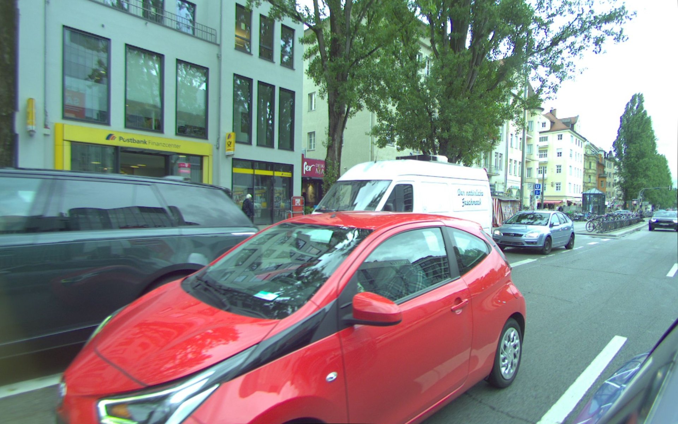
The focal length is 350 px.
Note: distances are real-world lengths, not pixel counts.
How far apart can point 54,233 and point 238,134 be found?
18.4 meters

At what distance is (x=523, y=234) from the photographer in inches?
473

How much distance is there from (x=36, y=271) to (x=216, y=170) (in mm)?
15987

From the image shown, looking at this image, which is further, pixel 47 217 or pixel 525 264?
pixel 525 264

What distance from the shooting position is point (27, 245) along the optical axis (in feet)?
9.13

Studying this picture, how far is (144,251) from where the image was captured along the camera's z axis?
3.37 m

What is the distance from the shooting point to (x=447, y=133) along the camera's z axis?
16.2 metres

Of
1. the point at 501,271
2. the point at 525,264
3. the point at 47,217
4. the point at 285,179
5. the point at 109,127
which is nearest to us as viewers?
the point at 47,217

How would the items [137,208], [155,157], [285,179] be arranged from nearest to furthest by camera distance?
[137,208] → [155,157] → [285,179]

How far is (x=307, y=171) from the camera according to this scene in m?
24.0

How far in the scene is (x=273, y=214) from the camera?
2048cm

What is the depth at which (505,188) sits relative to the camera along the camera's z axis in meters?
49.7

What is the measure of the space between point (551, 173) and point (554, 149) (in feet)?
16.4

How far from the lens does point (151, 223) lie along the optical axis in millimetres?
3327

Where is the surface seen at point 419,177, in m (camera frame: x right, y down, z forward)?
(1.71, -0.60, 7.05)

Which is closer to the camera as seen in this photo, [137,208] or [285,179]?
[137,208]

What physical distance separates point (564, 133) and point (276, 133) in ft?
253

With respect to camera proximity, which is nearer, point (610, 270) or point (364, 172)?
point (364, 172)

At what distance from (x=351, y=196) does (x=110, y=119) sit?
488 inches

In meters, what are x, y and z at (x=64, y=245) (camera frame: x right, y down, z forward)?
(-2.27, 0.31, 2.95)

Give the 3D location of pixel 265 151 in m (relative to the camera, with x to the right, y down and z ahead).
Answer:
(-3.92, -3.08, 19.89)

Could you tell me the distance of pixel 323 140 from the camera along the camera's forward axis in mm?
12271

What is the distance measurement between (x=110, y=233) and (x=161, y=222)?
43 cm
